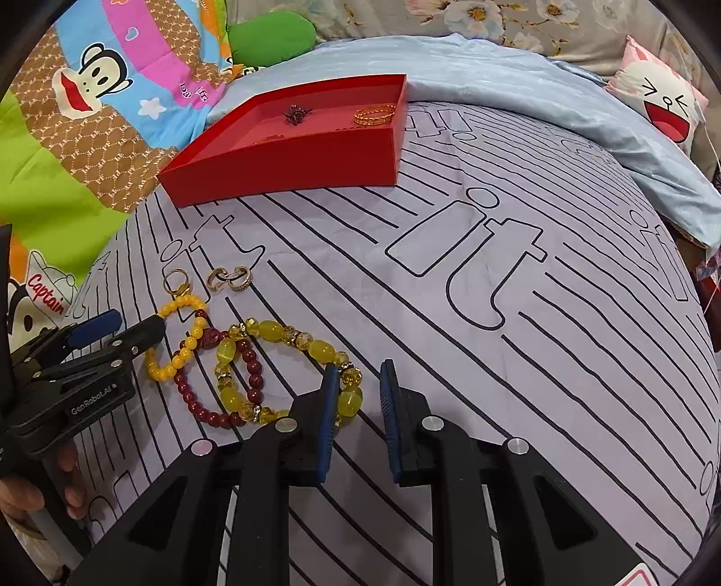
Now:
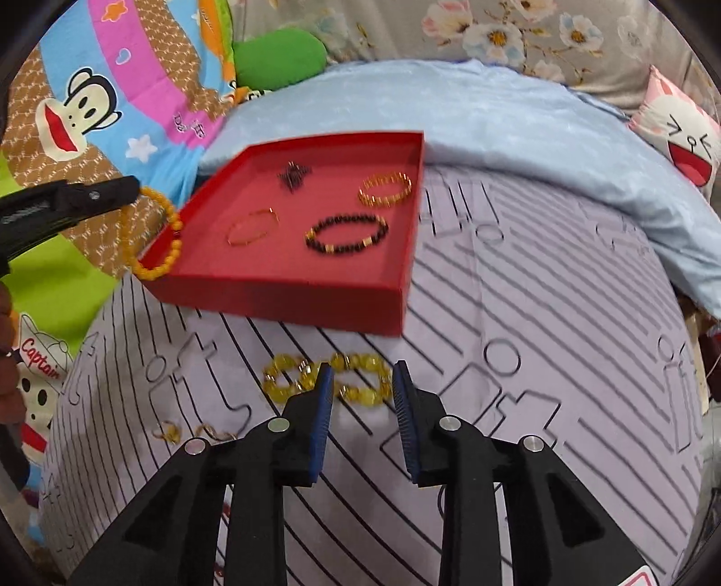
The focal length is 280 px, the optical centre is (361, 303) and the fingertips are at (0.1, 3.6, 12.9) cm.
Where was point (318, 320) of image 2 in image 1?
[325, 180]
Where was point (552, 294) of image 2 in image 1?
[523, 168]
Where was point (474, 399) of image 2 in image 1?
[463, 218]
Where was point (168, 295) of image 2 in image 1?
[187, 193]
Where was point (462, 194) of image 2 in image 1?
[440, 116]
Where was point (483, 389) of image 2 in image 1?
[470, 213]
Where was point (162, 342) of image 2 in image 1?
[178, 231]
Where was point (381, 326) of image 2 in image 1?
[377, 173]
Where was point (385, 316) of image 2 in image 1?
[381, 161]
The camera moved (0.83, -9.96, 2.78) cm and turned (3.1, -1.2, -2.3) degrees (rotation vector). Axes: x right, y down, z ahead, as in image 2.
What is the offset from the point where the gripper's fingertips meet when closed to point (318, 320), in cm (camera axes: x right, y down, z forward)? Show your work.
Same point in image 1: (325, 180)
Lens distortion: too large to triangulate
Estimated depth ≈ 18.1 cm
Right of the camera = (x - centre x) · depth / focal length = (318 - 361) · 18.1 / 280 = -2.8 cm
Down from the camera = (y - centre y) · depth / focal length = (320 - 303) · 18.1 / 280 = 1.1 cm
From the fingertips = (right, down, depth) - fingertips = (-2.8, 1.1, 18.1) - (0.1, 3.6, 12.9) = (-2.9, -2.5, 5.2) cm
Between the fingers? no
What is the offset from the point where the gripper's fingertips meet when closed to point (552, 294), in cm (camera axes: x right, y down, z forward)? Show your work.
Same point in image 1: (523, 168)
Lens distortion: too large to triangulate
Estimated depth ≈ 18.0 cm
Right of the camera ≈ 14.8 cm
Down from the camera ≈ -0.7 cm
From the fingertips = (right, down, depth) - fingertips = (14.8, -0.7, 18.0) - (0.1, 3.6, 12.9) = (14.7, -4.3, 5.1) cm
Between the fingers? no
